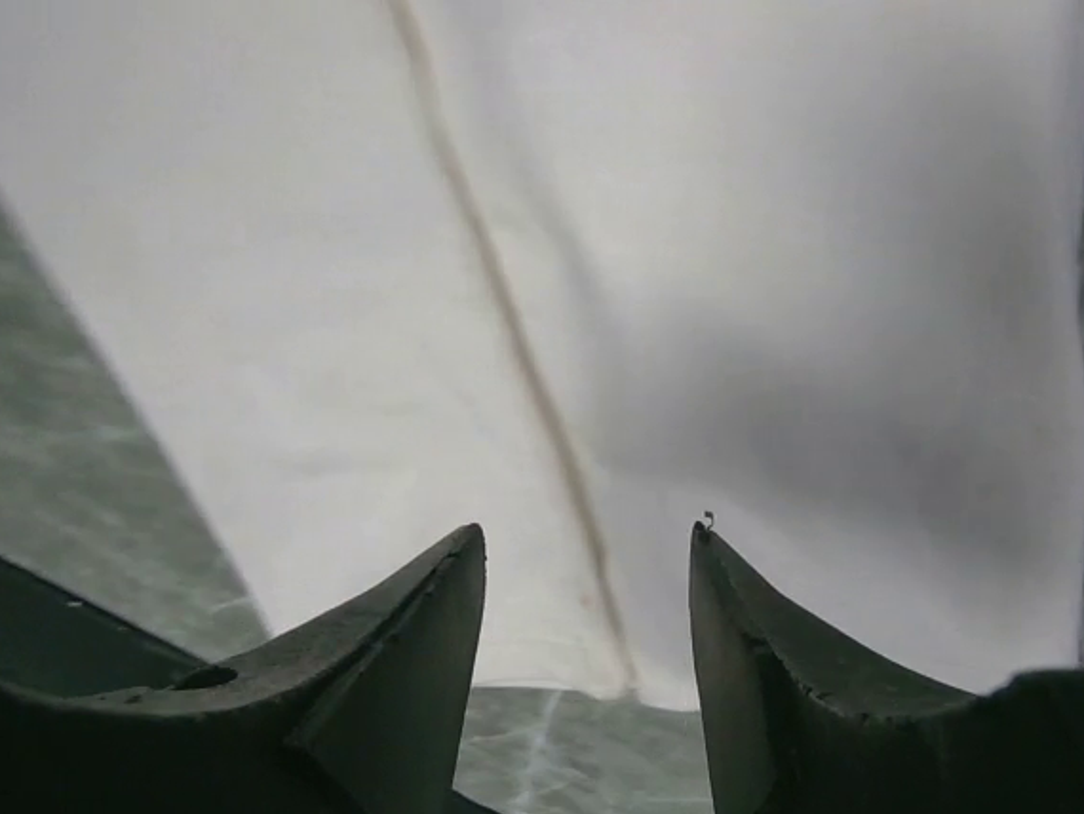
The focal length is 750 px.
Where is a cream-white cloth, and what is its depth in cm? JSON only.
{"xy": [778, 219], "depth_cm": 15.4}
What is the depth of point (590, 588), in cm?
22.2
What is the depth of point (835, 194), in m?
0.15
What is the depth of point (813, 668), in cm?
7.9
